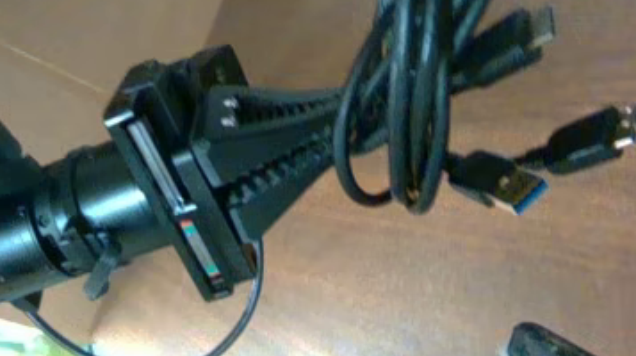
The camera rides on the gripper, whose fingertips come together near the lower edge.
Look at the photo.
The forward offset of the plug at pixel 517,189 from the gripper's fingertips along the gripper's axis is 7.8 centimeters.
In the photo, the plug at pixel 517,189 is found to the right of the gripper.
